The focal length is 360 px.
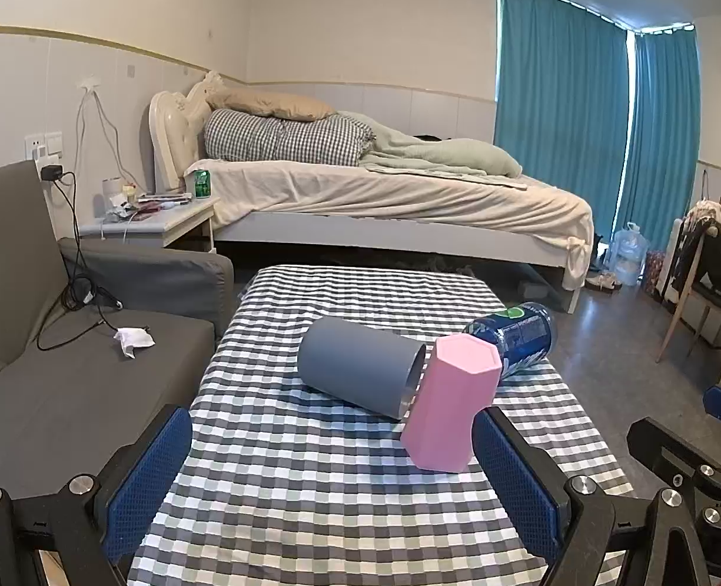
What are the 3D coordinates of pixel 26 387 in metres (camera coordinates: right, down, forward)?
(-0.683, 0.188, 0.488)

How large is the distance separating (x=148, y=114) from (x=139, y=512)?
1.782 meters

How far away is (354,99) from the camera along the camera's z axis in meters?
2.650

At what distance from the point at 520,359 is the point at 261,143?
5.241ft

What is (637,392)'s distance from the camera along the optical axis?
45.22 inches

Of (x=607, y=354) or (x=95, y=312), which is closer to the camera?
(x=95, y=312)

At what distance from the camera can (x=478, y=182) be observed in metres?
1.527

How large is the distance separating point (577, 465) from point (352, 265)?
170.2 cm

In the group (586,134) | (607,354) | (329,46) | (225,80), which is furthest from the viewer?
(586,134)

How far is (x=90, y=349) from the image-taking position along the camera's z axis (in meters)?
0.642

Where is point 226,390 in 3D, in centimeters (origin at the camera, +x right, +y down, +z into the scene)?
(-12.7, 9.2, 31.9)

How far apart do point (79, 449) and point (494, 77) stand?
3468mm

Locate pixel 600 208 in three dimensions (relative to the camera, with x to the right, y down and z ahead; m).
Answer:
(2.422, -0.864, 2.999)

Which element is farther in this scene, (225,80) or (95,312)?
(225,80)

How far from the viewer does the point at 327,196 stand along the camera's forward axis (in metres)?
1.527

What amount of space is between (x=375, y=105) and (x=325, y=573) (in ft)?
9.953

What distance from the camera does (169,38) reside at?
132.1cm

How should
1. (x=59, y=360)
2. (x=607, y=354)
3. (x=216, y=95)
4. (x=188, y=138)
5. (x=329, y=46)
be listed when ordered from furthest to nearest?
1. (x=329, y=46)
2. (x=216, y=95)
3. (x=188, y=138)
4. (x=607, y=354)
5. (x=59, y=360)

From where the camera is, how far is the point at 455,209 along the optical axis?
1.533m

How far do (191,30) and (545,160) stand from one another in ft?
9.757

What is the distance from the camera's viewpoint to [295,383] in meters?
0.343

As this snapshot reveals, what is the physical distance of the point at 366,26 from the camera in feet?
7.900
